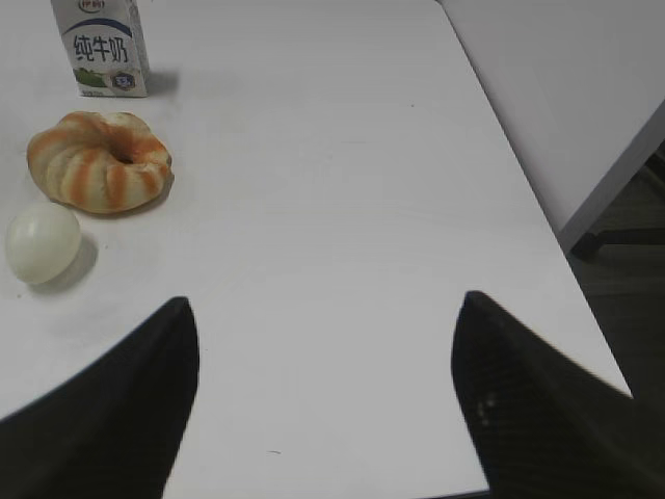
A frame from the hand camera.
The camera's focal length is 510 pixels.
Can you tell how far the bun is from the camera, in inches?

roughly 16.1 in

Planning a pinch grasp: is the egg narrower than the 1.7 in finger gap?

no

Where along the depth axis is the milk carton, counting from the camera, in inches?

roughly 19.2 in

